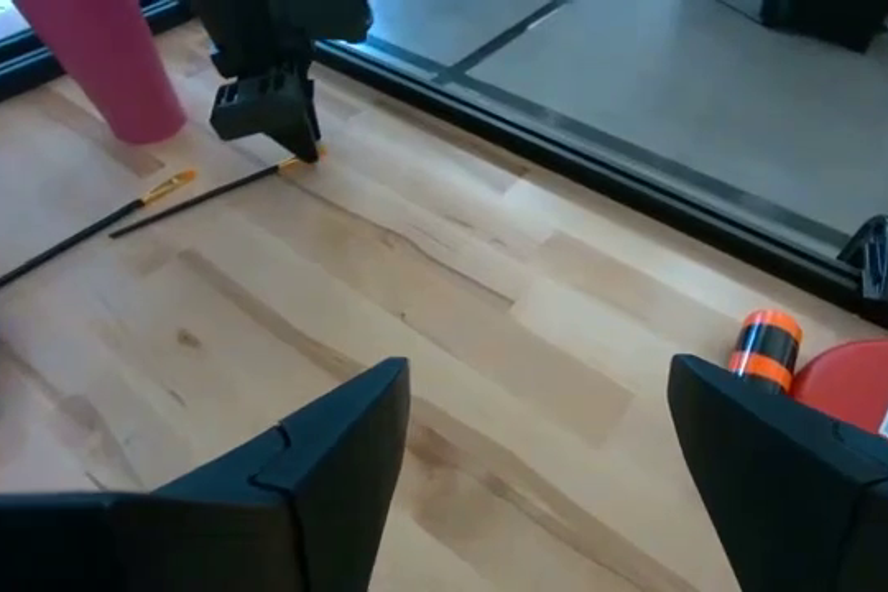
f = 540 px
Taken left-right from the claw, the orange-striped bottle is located 5.3 in right.
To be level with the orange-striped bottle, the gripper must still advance 6.7 in.
